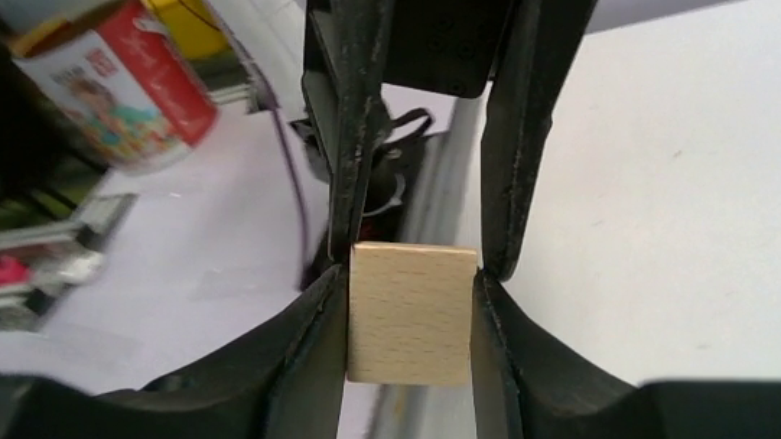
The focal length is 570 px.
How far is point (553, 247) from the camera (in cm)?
49.8
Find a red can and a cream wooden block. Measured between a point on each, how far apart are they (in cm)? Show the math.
Red can: at (110, 67), depth: about 77.0 cm
Cream wooden block: at (409, 288), depth: about 13.4 cm
Gap in the image plane: about 49.5 cm
Depth gap = 77.0 - 13.4 = 63.6 cm
Straight-line distance = sqrt(gap in the image plane^2 + depth gap^2) = sqrt(49.5^2 + 63.6^2) = 80.6 cm
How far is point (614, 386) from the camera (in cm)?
7.3
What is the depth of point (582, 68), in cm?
67.3
